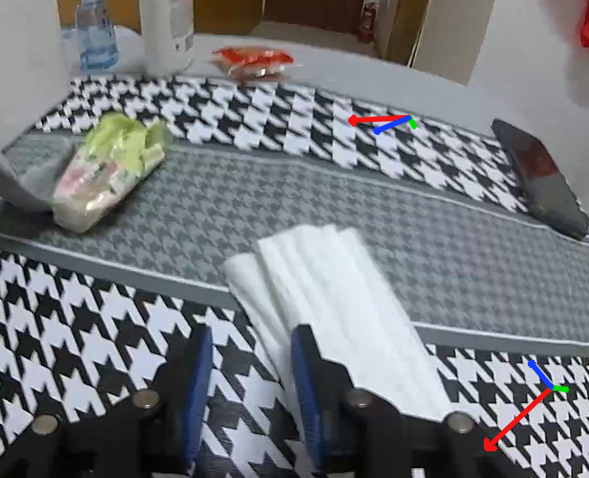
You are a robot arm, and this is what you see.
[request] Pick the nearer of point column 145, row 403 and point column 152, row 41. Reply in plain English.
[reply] I'd say point column 145, row 403.
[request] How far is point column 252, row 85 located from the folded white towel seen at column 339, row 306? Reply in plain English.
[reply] 24.2 centimeters
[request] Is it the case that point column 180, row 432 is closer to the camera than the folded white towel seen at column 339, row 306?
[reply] Yes
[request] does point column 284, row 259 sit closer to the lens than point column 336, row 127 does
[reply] Yes
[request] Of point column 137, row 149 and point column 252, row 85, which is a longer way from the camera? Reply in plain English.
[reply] Point column 252, row 85 is more distant.
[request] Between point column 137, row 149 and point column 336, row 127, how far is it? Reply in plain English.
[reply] Estimated: 15.8 centimeters.
